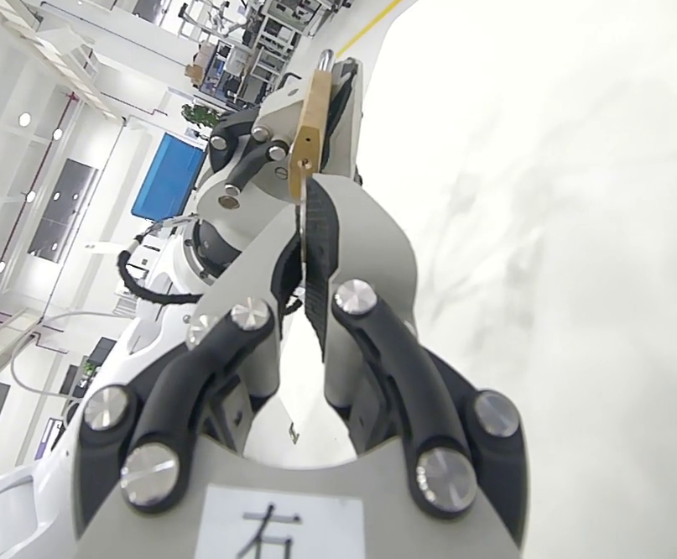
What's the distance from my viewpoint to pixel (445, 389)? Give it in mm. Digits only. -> 78
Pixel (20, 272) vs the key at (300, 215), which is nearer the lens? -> key at (300, 215)
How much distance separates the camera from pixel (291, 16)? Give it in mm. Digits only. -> 4281
